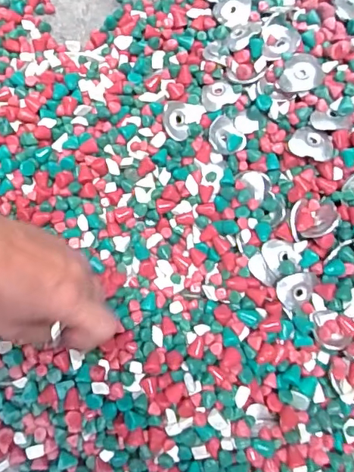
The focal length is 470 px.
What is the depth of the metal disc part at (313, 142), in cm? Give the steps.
Endpoints: (288, 144), (333, 145)
Physical size ~ 3.9 cm
Size in the image = sqrt((333 - 288)**2 + (145 - 144)**2) = 45 px
Depth = focal length * physical size / size in the image = 470 * 3.9 / 45 = 40.7 cm
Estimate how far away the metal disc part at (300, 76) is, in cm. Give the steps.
Endpoints: (279, 77), (323, 77)
Physical size ~ 3.9 cm
Size in the image = 323 - 279 = 44 px
Depth = focal length * physical size / size in the image = 470 * 3.9 / 44 = 41.7 cm
